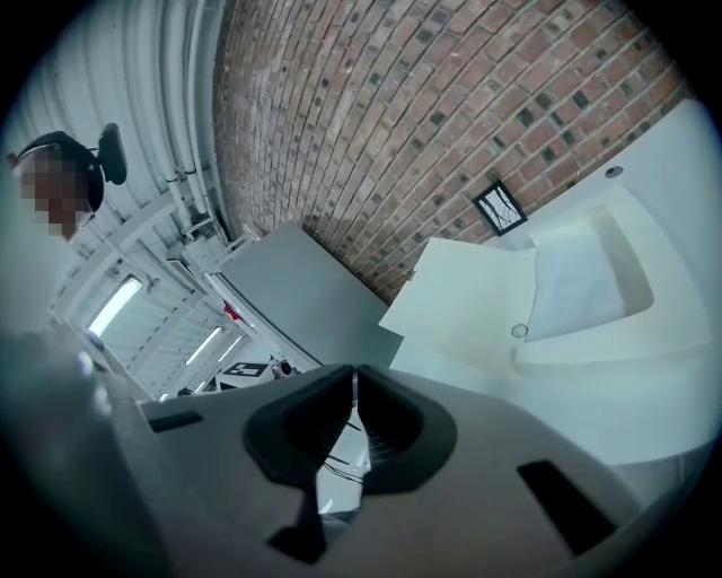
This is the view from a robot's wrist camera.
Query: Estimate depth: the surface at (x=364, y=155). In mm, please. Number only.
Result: 551
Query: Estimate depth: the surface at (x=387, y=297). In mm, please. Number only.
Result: 1080
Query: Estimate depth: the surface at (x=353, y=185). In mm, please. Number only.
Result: 667
